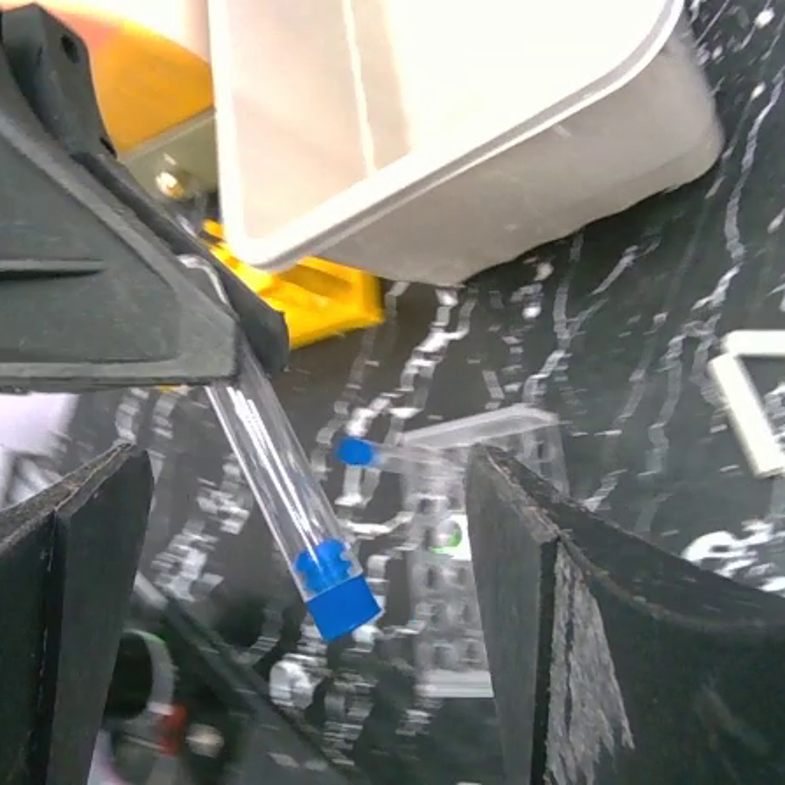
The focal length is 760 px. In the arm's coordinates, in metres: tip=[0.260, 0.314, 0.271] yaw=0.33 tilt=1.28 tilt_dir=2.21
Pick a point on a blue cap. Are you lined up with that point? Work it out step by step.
Blue cap: pixel (339, 607)
Spot straight below the gripper: (303, 462)
Gap right in the picture ≈ 0.005 m
Gap up in the picture ≈ -0.028 m
Picture right, in the arm's axes = (cos(yaw), sin(yaw)) = (cos(0.33), sin(0.33)) = (0.946, 0.324)
Picture up, in the arm's axes = (-sin(yaw), cos(yaw)) = (-0.324, 0.946)
Move = gap right × picture right + gap up × picture up = 0.005 × (0.946, 0.324) + (-0.028) × (-0.324, 0.946) = (0.014, -0.025) m
Goal = tip + move = (0.260, 0.314) + (0.014, -0.025) = (0.274, 0.289) m
Distance to move = √(0.014² + (-0.025)²) = 0.029 m
Lined up (within 0.02 m)? 0.029 ≥ 0.02, so no
